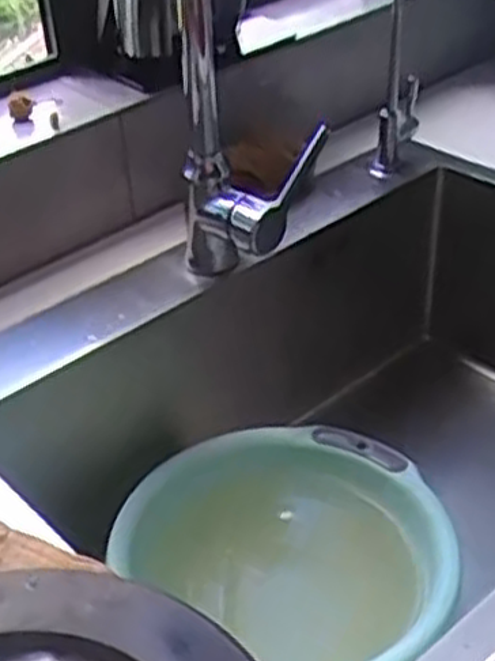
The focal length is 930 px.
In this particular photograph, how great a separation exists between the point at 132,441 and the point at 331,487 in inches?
11.25

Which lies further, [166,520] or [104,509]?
[104,509]

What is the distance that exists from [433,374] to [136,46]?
59.3cm

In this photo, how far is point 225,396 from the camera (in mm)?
990

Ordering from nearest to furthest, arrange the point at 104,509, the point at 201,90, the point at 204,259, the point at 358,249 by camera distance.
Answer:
the point at 201,90 < the point at 204,259 < the point at 358,249 < the point at 104,509

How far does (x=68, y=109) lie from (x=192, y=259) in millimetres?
193

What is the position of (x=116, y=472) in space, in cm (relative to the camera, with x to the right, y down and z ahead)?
(-14.5, 15.7, 100.8)

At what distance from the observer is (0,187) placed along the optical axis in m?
0.781

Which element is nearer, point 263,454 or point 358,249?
point 263,454

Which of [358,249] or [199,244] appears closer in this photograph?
[199,244]

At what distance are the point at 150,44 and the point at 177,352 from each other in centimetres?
48.9

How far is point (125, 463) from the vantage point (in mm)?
1006

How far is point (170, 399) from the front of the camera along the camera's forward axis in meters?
0.987

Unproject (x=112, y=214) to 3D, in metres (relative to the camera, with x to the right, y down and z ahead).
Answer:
(-0.125, -0.107, 0.855)

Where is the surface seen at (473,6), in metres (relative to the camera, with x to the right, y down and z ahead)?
(0.245, -0.351, 1.041)

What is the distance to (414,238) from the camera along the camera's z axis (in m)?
0.955

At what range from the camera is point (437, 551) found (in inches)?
27.25

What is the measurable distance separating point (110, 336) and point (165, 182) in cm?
19.9

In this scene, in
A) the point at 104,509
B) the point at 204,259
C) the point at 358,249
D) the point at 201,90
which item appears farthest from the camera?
the point at 104,509

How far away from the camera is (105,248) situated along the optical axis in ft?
2.757

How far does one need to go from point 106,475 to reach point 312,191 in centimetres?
37.9

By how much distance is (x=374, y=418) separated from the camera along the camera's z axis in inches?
38.38

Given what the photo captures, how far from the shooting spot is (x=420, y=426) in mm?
970
